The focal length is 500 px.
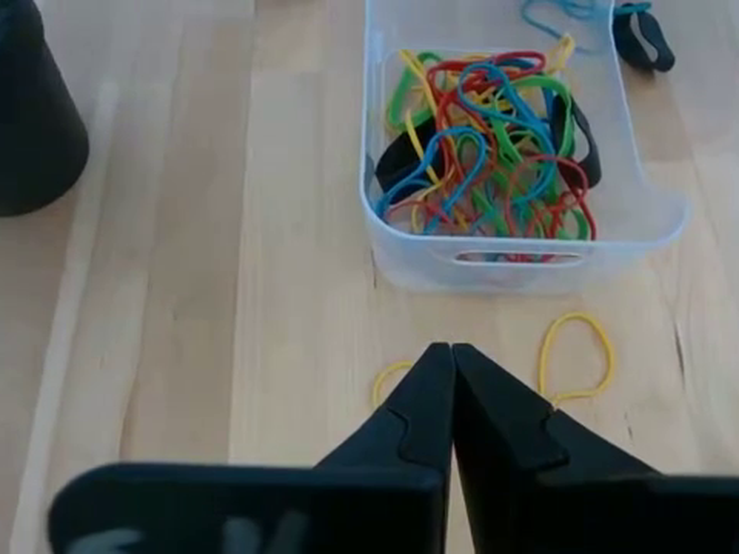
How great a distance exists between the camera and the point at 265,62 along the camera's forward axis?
33.4 centimetres

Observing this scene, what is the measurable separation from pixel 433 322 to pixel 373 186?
0.083 metres

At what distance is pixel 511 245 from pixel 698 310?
0.147 m

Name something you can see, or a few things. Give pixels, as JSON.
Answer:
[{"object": "clear bin", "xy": [527, 254]}]

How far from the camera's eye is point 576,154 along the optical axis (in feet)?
0.993

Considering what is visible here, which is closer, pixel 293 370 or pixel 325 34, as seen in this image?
pixel 293 370

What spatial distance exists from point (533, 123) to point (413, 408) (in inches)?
9.28

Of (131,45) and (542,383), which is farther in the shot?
(131,45)

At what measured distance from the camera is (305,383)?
0.255 meters

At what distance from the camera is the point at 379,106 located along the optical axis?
1.045 ft

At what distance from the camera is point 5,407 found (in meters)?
0.249

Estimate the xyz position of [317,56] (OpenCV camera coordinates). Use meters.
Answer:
(-0.034, -0.148, 0.336)

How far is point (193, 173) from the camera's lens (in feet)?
0.986

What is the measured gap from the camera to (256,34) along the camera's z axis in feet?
1.123

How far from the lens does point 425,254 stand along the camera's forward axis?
221 mm

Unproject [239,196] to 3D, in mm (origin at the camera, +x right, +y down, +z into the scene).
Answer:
(-76, -47, 295)

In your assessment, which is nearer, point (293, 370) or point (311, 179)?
point (293, 370)

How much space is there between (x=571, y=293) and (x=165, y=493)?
271 millimetres
